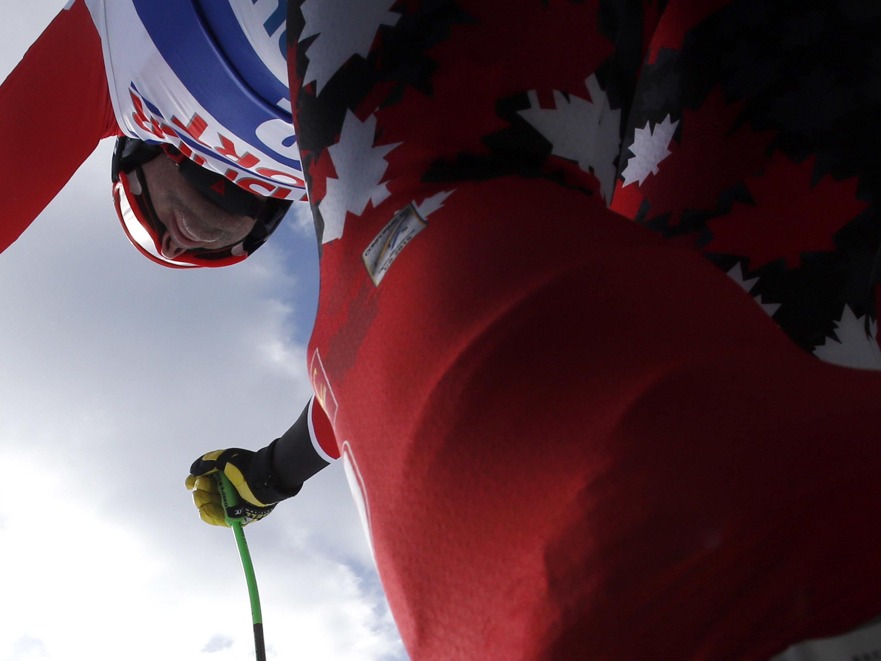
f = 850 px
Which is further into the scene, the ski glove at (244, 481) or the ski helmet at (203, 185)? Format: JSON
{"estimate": "ski glove"}
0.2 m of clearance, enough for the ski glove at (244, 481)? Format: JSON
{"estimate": true}
